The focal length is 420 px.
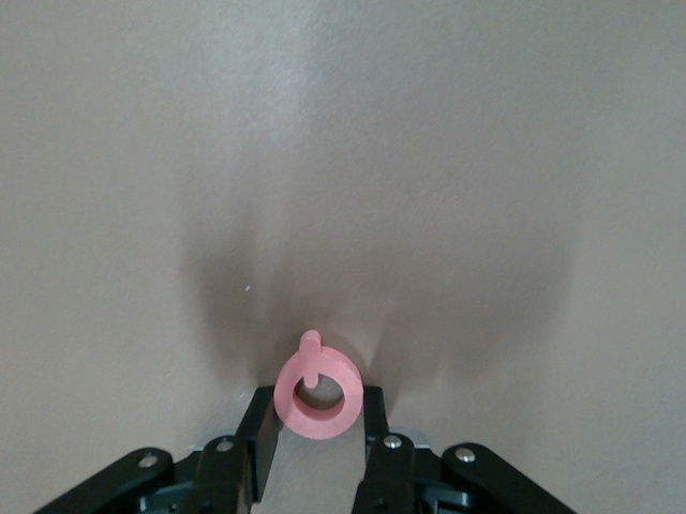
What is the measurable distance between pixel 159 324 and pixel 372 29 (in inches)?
5.06

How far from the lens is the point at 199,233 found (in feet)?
0.48

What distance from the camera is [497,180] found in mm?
144

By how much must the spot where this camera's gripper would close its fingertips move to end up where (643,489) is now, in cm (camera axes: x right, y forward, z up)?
(13.2, 0.3, -3.4)

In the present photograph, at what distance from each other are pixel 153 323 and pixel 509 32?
16.1 centimetres

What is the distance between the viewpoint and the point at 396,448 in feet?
0.37

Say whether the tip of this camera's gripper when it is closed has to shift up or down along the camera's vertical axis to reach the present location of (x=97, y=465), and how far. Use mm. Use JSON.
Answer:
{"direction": "down", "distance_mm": 23}

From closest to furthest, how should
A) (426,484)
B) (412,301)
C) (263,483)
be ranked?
(426,484) → (263,483) → (412,301)

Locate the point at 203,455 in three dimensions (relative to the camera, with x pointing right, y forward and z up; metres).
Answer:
(-0.039, 0.112, -0.054)

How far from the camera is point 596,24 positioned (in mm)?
135

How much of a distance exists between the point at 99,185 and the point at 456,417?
0.514 ft

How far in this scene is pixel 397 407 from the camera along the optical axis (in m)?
0.16

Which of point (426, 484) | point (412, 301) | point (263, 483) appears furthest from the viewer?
point (412, 301)

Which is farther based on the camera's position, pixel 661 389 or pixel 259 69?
pixel 661 389

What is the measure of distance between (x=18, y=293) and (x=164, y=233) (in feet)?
0.20

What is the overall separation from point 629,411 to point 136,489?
17.3 centimetres

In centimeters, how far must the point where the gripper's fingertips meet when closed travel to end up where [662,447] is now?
13.8

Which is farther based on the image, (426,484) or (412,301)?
(412,301)

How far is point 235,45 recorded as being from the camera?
0.14 meters

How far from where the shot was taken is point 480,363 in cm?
15.6

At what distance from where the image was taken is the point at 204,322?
0.503 feet

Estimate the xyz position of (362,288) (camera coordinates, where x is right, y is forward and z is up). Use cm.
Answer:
(0.6, 15.1, -1.1)

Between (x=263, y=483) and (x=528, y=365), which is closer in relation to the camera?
(x=263, y=483)

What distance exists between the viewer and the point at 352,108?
0.14 meters

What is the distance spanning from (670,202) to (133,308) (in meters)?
0.20

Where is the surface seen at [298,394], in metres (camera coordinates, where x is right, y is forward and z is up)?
(-0.018, 0.157, -0.052)

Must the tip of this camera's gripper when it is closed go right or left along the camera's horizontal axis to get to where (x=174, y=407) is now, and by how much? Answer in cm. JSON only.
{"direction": "left", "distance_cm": 5.5}
